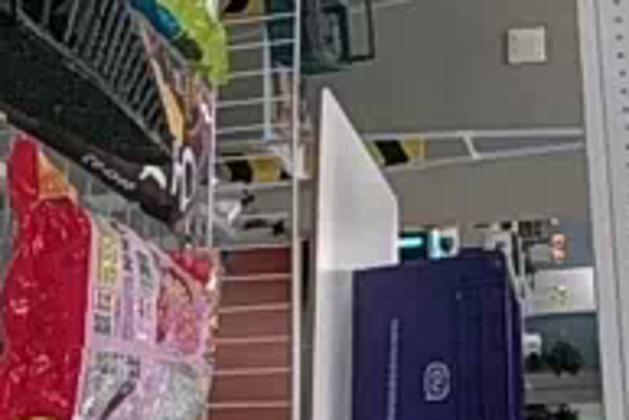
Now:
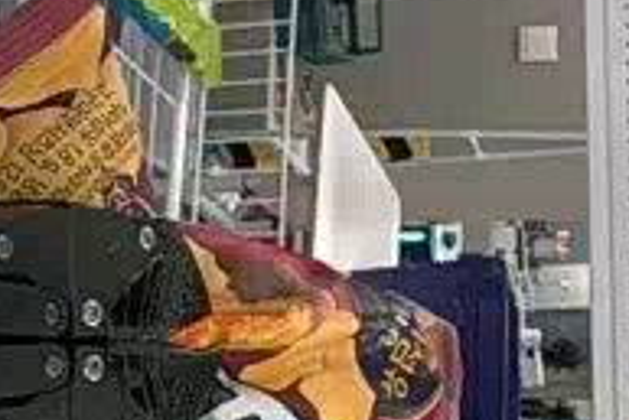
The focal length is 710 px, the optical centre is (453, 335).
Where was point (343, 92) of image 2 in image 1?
[339, 95]
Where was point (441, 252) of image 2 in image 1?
[439, 253]
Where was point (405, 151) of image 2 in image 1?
[401, 155]
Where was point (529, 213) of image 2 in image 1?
[525, 213]
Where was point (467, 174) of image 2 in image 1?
[463, 175]
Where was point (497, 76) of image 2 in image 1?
[487, 78]
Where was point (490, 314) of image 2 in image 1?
[493, 311]
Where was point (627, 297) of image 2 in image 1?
out of view
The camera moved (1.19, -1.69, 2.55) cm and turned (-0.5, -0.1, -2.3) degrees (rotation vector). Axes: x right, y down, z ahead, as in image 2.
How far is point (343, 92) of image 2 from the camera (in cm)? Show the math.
Same point in image 1: (339, 95)
Lens distortion: small
Corrected for the turn = (339, 95) rotated by (0.5, 0.1, 2.3) degrees = (350, 84)
Disparity in y = 84 − 92 = -8 px, too small to triangulate
Depth by eye ≈ 245.3 cm
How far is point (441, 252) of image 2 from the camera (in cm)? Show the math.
Same point in image 1: (439, 253)
Lens distortion: small
Corrected for the turn = (439, 253) rotated by (0.5, 0.1, 2.3) degrees = (444, 246)
Disparity in y = 246 − 252 = -6 px, too small to triangulate
Depth by eye ≈ 340.1 cm
